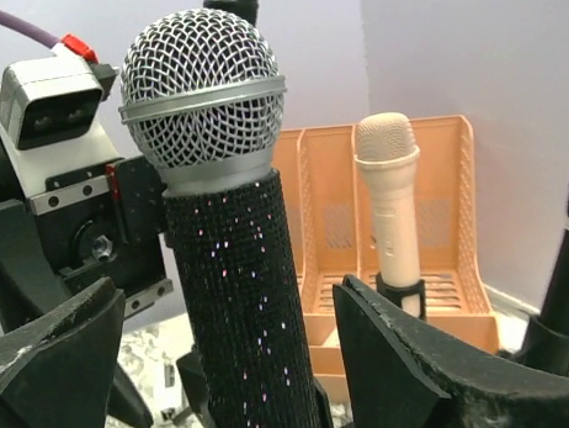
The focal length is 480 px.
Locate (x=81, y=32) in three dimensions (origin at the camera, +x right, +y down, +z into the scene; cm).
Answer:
(-29.4, -26.3, 68.1)

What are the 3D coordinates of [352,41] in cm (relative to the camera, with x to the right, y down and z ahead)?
(12.3, -31.5, 89.8)

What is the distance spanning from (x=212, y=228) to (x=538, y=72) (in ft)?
2.065

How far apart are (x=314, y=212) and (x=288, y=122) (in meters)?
0.172

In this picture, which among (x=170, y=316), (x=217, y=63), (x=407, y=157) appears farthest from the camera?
(x=170, y=316)

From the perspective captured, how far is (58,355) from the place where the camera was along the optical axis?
9.3 cm

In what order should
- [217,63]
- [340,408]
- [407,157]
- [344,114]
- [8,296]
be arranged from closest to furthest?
[217,63], [8,296], [407,157], [340,408], [344,114]

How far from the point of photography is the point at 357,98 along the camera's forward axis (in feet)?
3.072

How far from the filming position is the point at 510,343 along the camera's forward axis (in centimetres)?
67.9

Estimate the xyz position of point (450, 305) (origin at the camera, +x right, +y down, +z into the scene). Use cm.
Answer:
(25.5, 14.2, 76.6)

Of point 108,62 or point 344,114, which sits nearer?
point 108,62

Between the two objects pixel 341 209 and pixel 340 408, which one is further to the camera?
pixel 341 209

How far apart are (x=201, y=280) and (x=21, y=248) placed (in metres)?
0.116

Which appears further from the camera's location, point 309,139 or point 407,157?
point 309,139

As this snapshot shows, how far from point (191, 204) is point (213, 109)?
0.094 feet

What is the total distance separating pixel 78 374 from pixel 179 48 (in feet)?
0.296

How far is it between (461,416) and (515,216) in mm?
741

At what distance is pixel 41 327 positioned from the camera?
0.097 meters

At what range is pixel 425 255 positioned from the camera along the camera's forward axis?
85.3cm

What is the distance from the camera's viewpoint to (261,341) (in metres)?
0.151

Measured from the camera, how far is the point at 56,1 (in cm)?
65.6

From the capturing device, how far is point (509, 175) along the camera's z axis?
0.723 metres

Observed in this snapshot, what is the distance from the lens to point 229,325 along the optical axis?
5.87 inches
